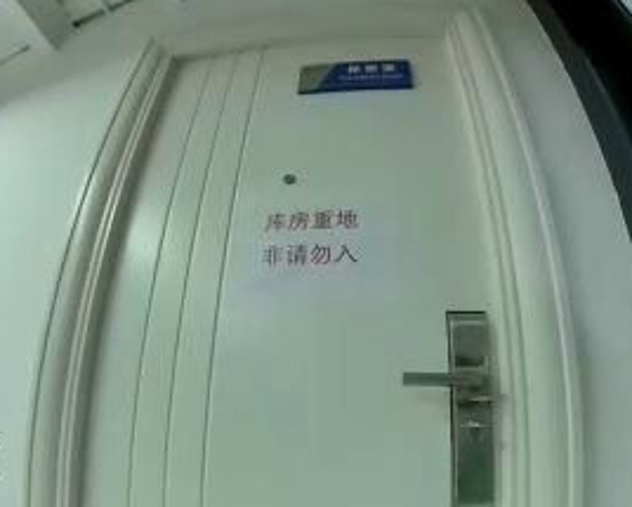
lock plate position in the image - (468, 406)
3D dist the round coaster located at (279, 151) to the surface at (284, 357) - Round coaster not visible.
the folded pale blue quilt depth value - Can't see any folded pale blue quilt.
